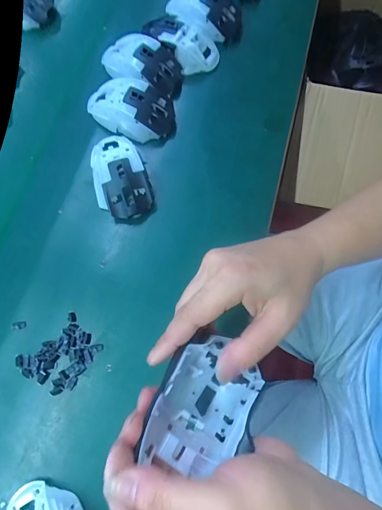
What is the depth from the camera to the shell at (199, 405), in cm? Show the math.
Edge pixels: (229, 337), (174, 471)
Physical size parallel to the image plane ≈ 10.5 cm
Apparent size = √((229 − 174)² + (471 − 337)²) = 145 px
Focal length ≈ 320 px
Depth = focal length × physical size / apparent size = 320 × 10.5 / 145 = 23.2 cm
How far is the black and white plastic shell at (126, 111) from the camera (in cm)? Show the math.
Edge pixels: (89, 97), (175, 132)
Physical size parallel to the image plane ≈ 12.3 cm
Apparent size = √((175 − 89)² + (132 − 97)²) = 93 px
Depth = focal length × physical size / apparent size = 320 × 12.3 / 93 = 42.3 cm
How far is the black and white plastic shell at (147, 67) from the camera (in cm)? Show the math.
Edge pixels: (102, 55), (182, 83)
Physical size parallel to the image plane ≈ 12.0 cm
Apparent size = √((182 − 102)² + (83 − 55)²) = 85 px
Depth = focal length × physical size / apparent size = 320 × 12.0 / 85 = 45.2 cm
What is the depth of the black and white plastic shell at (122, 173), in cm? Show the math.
Edge pixels: (108, 136), (132, 220)
Physical size parallel to the image plane ≈ 10.7 cm
Apparent size = √((132 − 108)² + (220 − 136)²) = 87 px
Depth = focal length × physical size / apparent size = 320 × 10.7 / 87 = 39.4 cm
